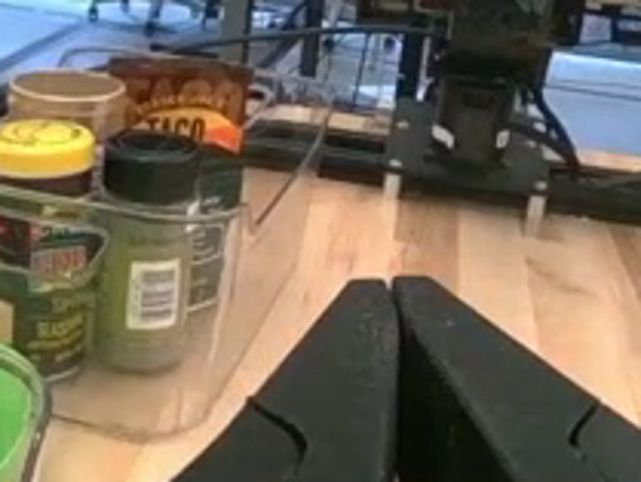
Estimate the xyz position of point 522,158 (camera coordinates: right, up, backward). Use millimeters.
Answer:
(157, 65, -771)

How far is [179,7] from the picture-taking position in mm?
4495

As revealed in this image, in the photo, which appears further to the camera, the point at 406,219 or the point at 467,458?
the point at 406,219

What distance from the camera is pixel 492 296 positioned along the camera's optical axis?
605 millimetres

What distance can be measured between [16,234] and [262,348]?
0.475 feet

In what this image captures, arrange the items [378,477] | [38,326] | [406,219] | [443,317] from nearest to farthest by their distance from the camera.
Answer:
[378,477] → [443,317] → [38,326] → [406,219]

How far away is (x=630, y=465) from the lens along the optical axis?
6.7 cm

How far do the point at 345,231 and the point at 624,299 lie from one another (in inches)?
7.22

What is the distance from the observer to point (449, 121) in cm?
74.7

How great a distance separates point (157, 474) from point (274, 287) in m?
0.184

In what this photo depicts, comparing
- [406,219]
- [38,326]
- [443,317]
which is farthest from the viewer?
[406,219]

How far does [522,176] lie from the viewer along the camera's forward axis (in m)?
0.745

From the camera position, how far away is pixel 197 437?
43.6cm

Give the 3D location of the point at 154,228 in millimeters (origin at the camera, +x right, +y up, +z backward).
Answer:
(-74, 6, -443)

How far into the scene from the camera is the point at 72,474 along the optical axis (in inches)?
15.87

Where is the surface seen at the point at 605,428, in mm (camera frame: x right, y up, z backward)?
(20, -13, -73)

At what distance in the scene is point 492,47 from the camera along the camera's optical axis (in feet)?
2.344

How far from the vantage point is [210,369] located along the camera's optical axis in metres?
0.483

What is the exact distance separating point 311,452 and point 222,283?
42.0 cm

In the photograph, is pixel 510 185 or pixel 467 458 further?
pixel 510 185

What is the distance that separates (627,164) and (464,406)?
793 millimetres

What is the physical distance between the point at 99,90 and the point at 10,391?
18.5cm
